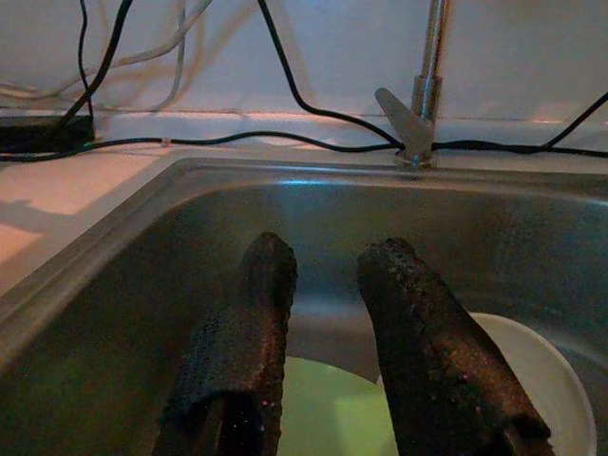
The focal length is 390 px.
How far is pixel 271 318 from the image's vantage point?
0.07 metres

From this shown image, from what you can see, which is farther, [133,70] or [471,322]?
[133,70]

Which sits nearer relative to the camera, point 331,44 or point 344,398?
point 344,398

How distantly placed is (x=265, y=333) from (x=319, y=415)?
0.995 ft

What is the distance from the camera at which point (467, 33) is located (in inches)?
15.11

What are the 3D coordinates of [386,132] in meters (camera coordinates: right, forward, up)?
(0.093, 0.431, 0.102)

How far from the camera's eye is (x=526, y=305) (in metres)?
0.40

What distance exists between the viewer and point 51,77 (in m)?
0.46

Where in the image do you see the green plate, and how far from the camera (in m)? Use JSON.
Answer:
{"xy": [323, 409], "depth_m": 0.333}

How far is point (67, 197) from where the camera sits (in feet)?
1.17

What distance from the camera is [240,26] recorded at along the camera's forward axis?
0.40m

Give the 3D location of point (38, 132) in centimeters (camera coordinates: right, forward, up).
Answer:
(-31.6, 45.0, 10.6)

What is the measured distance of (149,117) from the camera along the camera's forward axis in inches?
18.57

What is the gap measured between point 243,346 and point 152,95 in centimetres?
47.1

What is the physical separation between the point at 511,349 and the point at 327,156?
0.26 metres

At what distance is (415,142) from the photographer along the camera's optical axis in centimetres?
37.0

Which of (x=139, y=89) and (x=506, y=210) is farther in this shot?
(x=139, y=89)

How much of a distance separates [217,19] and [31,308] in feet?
1.07
